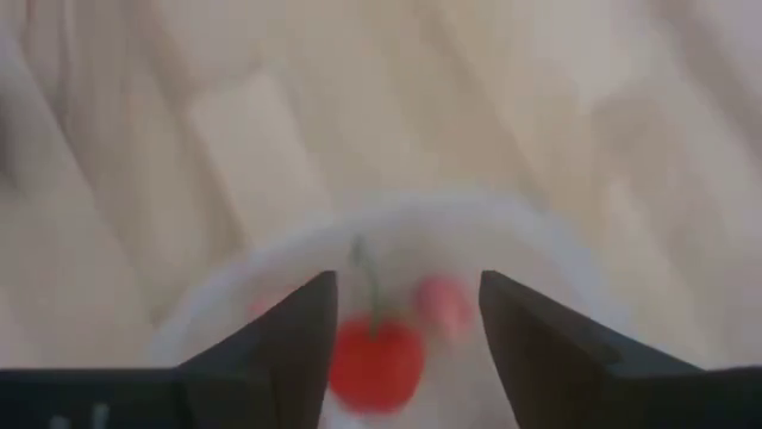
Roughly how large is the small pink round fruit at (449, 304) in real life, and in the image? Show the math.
Physical size ≈ 3.1 cm
Endpoints: (420, 281), (471, 323)
Apparent size = √((471 - 420)² + (323 - 281)²) = 66 px
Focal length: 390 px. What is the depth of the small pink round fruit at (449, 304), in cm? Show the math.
Distance from the camera = focal length × physical size / apparent size = 390 × 3.1 / 66 = 18.3 cm
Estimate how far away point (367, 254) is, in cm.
18.4
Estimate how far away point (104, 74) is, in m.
0.180
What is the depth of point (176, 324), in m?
0.173
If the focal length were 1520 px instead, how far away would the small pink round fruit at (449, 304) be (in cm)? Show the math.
Distance from the camera = focal length × physical size / apparent size = 1520 × 3.1 / 66 = 71.4 cm
